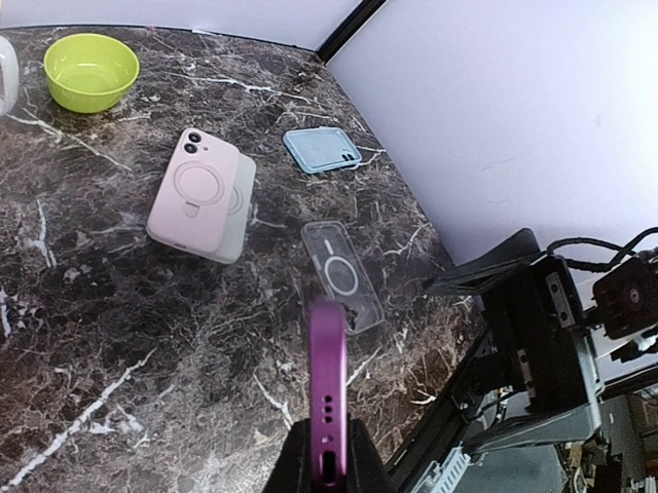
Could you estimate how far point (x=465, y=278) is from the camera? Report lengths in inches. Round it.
8 in.
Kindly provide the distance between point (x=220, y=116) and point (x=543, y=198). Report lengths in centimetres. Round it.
59 cm.
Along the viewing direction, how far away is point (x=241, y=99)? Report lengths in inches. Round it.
19 in.
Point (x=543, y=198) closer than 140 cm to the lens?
Yes.
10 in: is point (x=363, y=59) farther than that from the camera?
Yes.
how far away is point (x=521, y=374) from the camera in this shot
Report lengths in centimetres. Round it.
21 cm.
